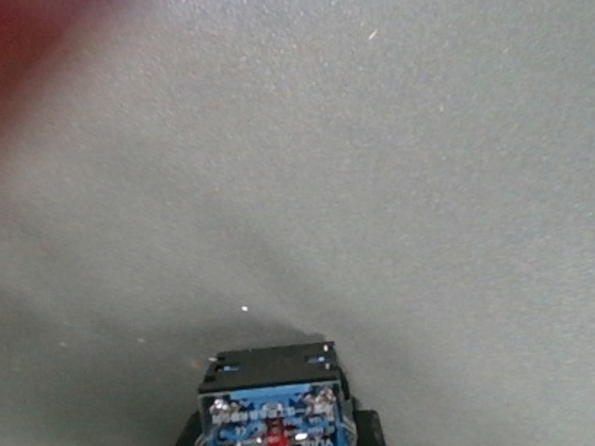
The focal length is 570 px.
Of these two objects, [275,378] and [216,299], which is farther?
[216,299]

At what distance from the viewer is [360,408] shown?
0.158m

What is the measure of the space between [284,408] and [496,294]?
2.76 inches

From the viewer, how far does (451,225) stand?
15.4 centimetres

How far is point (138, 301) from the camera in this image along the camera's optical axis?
0.506 ft

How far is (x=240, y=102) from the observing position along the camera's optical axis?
0.151m

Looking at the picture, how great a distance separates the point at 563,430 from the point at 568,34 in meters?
0.113

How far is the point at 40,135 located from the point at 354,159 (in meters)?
0.082

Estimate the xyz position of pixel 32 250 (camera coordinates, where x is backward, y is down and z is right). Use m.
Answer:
(-0.152, 0.008, -0.070)

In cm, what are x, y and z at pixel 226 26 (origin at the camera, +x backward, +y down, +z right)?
(-14.9, -5.0, -1.8)

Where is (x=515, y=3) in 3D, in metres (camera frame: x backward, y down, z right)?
(-0.150, -0.058, 0.058)

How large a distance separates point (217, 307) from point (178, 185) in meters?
0.035

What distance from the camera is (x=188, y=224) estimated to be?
0.502 ft

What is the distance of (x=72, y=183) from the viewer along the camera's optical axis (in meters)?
0.151

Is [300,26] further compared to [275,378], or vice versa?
[300,26]

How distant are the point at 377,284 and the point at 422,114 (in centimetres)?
4.8

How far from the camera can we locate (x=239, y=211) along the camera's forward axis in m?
0.153

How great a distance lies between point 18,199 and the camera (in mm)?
151

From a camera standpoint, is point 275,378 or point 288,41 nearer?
point 275,378

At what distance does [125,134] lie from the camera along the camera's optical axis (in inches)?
5.92

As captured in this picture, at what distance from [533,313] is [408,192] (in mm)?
50
